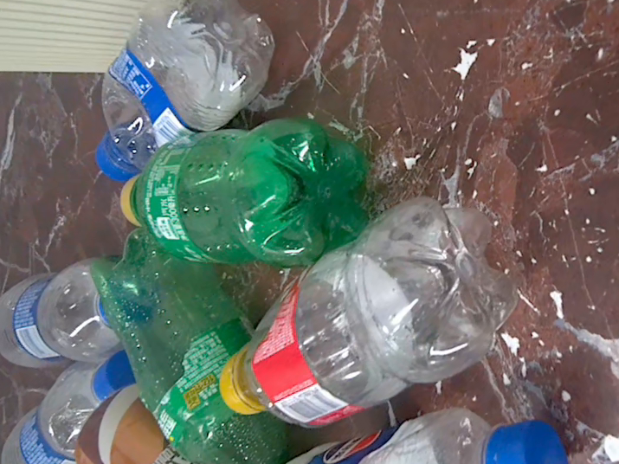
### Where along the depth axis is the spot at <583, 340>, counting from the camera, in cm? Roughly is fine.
21 cm

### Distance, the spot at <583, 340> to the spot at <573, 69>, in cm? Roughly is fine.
10 cm

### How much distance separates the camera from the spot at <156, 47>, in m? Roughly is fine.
0.32 m

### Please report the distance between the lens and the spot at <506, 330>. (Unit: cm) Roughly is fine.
23 cm

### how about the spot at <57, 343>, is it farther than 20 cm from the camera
yes

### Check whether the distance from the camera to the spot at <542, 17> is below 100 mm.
no

